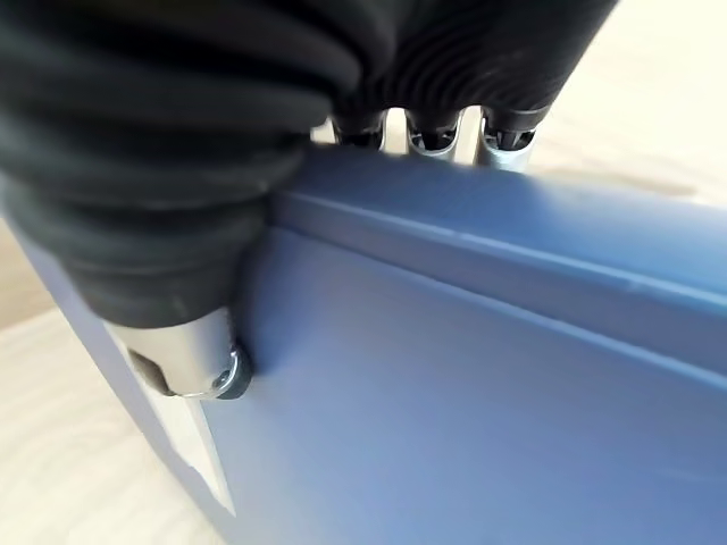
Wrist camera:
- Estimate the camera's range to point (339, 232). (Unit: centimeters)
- I'd say 6.6 centimeters.
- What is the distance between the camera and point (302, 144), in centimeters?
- That's 6.7 centimeters.
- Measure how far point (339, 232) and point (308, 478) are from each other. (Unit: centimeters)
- About 8.6 centimeters apart.
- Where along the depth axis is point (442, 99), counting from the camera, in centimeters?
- Looks like 7.3 centimeters.
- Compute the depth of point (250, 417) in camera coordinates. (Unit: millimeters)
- I'd say 114 millimeters.
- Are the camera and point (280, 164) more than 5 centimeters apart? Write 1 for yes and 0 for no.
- 1
